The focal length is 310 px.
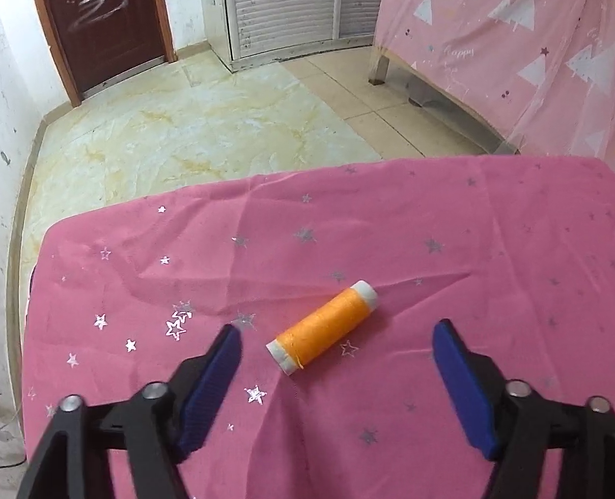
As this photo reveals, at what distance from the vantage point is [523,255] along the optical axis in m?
0.175

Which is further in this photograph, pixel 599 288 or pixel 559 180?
pixel 559 180

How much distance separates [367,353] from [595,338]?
167 mm

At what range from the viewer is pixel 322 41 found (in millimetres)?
1831

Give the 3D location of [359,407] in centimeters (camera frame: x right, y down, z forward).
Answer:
(2.3, 7.5, 13.3)

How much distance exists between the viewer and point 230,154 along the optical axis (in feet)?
4.330

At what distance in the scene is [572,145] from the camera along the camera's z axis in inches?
31.10

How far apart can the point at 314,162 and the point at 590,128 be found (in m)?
1.133

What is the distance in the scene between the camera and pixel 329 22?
1.719m

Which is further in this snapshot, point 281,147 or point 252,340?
point 281,147

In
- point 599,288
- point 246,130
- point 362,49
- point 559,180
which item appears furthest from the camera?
point 362,49

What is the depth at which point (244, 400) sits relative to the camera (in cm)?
13.5

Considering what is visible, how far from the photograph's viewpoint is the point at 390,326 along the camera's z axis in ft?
0.505

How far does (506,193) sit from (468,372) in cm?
18.2

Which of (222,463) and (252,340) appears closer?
(222,463)

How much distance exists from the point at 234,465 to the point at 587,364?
0.217 metres

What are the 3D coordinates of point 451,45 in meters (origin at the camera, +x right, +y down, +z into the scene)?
(0.615, -0.910, 1.054)

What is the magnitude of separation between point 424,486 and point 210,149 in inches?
57.19

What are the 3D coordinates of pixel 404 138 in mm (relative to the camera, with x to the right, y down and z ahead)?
(460, -534, 1380)

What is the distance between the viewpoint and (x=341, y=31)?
1.840m

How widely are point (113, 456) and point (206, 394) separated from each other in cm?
10.2

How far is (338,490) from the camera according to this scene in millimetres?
111

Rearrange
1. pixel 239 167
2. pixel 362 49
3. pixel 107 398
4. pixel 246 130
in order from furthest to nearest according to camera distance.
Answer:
pixel 362 49
pixel 246 130
pixel 239 167
pixel 107 398
